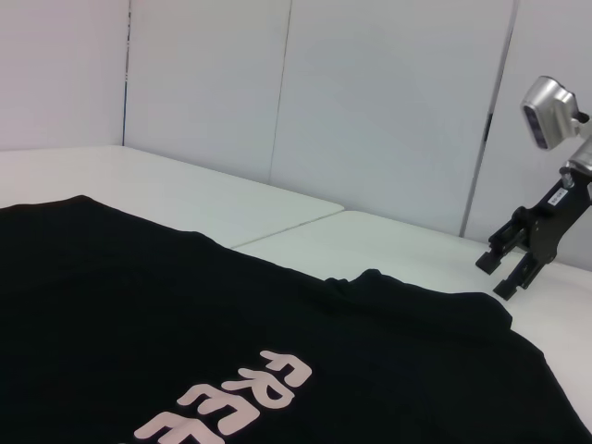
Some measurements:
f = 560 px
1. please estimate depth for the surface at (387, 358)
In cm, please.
The surface at (387, 358) sits about 47.9 cm away.
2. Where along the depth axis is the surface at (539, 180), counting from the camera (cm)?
Somewhere near 84.7 cm.
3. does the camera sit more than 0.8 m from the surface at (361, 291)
no
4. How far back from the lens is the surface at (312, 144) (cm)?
102.6 cm.
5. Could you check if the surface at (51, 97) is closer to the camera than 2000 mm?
yes
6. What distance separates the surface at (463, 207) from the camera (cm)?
Estimated at 90.8 cm.
